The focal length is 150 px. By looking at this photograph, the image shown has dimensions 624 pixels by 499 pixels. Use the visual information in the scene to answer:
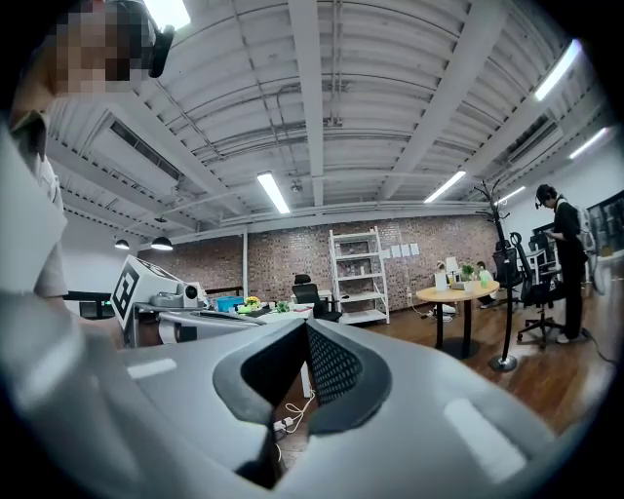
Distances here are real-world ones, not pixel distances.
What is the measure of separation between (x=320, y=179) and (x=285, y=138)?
870 millimetres

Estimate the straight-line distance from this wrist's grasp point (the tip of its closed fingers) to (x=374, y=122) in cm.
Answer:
249.8

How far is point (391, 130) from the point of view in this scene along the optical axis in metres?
1.690

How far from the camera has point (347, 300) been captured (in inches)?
106.11

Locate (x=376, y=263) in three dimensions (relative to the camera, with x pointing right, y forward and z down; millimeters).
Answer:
(1672, 3359, 433)

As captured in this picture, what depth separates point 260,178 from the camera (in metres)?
1.806

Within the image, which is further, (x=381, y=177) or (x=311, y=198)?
(x=311, y=198)

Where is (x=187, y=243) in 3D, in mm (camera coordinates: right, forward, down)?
(-3908, 4032, -84)

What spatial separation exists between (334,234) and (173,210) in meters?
3.765

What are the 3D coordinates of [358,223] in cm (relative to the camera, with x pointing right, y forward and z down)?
(130.5, 366.7, -57.1)

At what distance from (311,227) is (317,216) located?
317 mm

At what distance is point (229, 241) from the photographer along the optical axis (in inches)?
153.03

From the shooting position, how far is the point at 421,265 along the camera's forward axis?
3.286m

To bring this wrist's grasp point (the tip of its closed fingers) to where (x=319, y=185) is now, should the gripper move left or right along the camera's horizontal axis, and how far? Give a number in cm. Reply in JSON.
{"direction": "right", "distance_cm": 21.6}

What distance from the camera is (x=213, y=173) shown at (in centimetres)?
229.7

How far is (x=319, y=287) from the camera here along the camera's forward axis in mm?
3437

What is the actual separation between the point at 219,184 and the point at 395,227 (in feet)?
13.846

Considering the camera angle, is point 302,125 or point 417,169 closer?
point 302,125

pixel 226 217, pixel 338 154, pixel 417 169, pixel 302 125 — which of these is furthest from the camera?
pixel 226 217

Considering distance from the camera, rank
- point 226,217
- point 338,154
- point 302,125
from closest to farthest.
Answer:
point 302,125
point 338,154
point 226,217

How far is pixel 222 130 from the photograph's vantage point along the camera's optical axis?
4.945ft

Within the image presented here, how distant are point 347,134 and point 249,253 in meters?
3.441

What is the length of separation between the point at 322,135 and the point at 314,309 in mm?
2630

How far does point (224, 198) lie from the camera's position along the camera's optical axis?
274.1 cm

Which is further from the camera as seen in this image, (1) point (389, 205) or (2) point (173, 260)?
(2) point (173, 260)

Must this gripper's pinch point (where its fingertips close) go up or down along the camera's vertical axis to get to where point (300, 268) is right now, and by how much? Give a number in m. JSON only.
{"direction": "down", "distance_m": 0.505}

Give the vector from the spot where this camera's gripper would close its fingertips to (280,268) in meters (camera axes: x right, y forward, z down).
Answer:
(-0.678, 3.513, 0.516)
